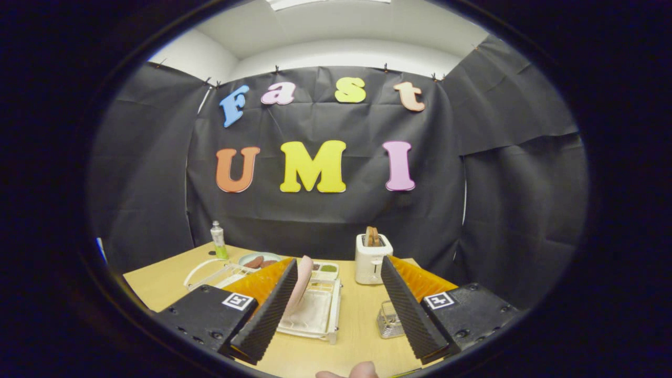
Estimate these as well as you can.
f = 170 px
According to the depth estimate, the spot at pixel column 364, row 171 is 85.6 cm from the camera.
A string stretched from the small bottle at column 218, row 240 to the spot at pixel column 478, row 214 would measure 128.0 cm.
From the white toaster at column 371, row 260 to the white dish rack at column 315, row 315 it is 27.2 cm.
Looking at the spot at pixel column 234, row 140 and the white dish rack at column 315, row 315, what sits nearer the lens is the white dish rack at column 315, row 315.
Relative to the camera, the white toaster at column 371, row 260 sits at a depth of 50.4 cm.
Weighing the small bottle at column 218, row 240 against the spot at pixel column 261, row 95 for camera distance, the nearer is the small bottle at column 218, row 240.
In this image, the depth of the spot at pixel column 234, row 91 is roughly 83.0 cm.
